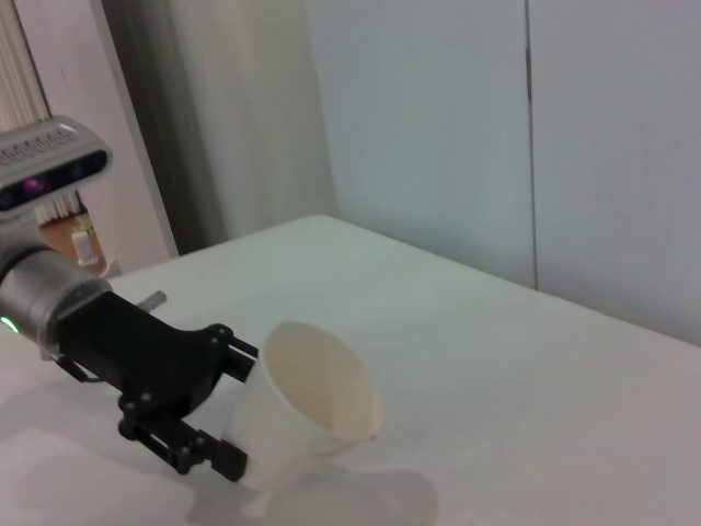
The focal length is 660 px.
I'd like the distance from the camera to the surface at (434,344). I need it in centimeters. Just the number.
59.7
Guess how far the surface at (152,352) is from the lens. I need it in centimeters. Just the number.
38.9
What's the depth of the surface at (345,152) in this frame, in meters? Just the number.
0.897
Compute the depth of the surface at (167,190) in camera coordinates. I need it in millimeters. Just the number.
2145
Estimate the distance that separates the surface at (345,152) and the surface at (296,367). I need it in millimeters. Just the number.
539
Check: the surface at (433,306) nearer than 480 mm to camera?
no
